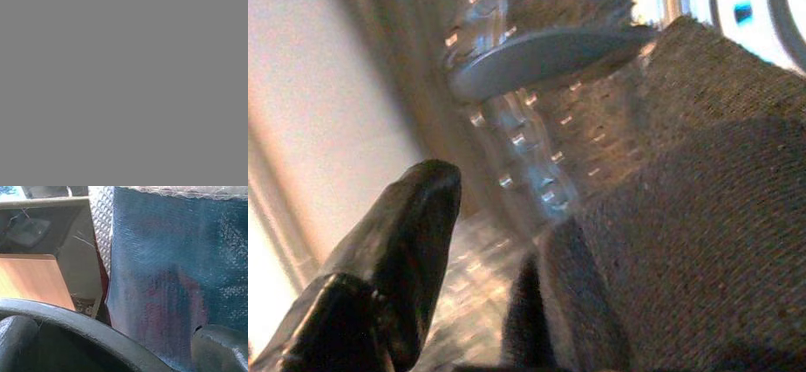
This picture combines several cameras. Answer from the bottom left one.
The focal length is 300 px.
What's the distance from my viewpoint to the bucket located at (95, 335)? 10.9 centimetres
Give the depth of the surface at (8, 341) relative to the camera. 7.3 centimetres
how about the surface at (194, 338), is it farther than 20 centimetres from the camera No
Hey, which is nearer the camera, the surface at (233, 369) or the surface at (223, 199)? The surface at (233, 369)
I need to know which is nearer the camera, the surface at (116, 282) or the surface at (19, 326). The surface at (19, 326)
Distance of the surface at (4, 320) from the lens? 9.0 centimetres
